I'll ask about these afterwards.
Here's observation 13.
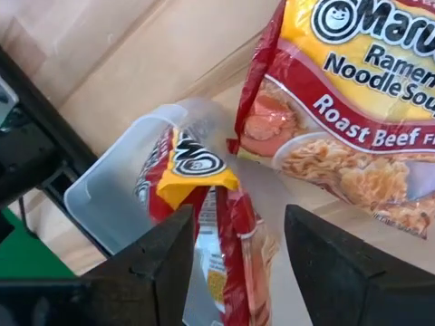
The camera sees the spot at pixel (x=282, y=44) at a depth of 6.1 in.
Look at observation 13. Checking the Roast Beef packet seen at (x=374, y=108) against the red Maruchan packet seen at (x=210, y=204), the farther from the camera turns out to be the Roast Beef packet.
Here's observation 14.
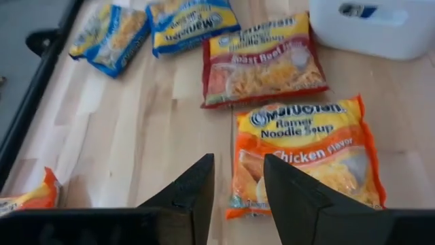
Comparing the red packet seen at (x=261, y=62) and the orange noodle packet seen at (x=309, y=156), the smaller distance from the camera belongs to the orange noodle packet.
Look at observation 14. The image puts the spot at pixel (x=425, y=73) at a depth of 8.9 in.
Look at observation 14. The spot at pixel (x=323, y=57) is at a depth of 10.6 in.
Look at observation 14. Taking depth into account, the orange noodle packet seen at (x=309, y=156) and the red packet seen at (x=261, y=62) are 4.7 in apart.
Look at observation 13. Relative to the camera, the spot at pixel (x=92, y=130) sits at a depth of 10.3 in.
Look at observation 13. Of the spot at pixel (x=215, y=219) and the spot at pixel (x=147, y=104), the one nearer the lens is the spot at pixel (x=215, y=219).
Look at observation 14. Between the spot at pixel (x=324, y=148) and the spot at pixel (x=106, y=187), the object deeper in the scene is the spot at pixel (x=106, y=187).
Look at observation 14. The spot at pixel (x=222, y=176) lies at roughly 9.5 in from the camera.
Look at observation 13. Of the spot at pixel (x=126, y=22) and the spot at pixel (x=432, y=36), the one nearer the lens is the spot at pixel (x=432, y=36).
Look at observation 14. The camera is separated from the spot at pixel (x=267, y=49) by 10.2 in.
